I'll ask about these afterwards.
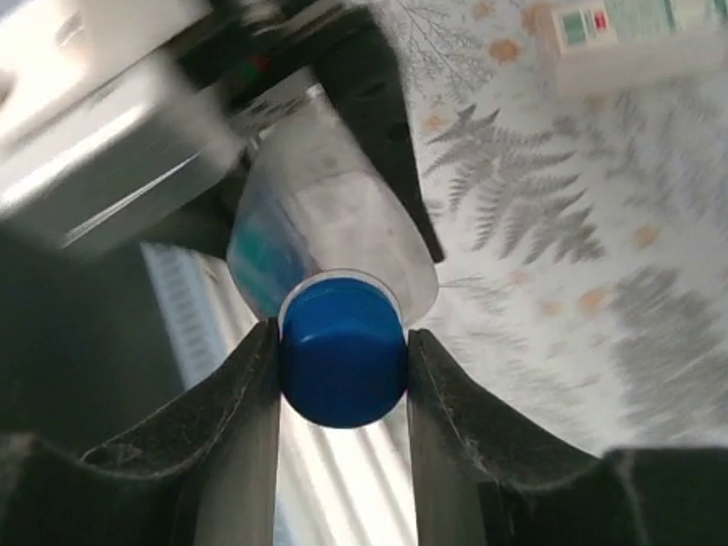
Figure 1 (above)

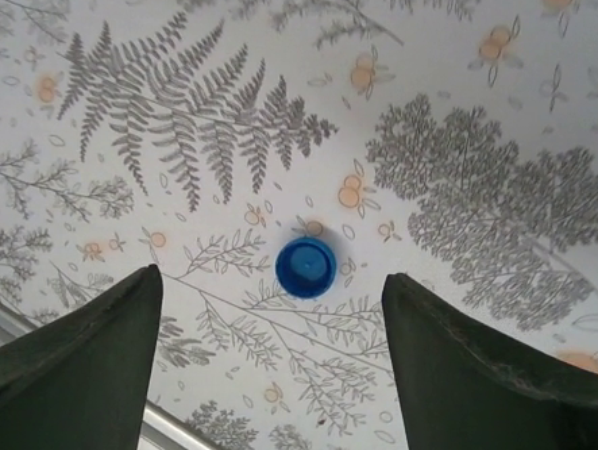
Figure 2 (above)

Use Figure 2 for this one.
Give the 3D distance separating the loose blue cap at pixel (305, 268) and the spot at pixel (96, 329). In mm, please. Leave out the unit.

189

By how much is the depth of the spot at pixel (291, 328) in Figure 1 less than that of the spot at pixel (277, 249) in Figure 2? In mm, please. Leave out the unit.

145

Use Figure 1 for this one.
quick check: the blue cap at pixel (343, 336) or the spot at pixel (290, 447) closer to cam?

spot at pixel (290, 447)

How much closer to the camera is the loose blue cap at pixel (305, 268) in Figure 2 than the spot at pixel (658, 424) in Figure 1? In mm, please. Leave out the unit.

123

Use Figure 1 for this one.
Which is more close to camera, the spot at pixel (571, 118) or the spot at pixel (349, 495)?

spot at pixel (349, 495)

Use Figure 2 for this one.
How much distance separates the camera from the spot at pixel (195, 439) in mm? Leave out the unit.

309

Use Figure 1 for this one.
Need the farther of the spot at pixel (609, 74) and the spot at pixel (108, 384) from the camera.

spot at pixel (108, 384)

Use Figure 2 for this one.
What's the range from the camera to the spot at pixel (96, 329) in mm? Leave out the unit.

97

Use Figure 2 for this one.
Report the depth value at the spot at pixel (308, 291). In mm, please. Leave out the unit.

277

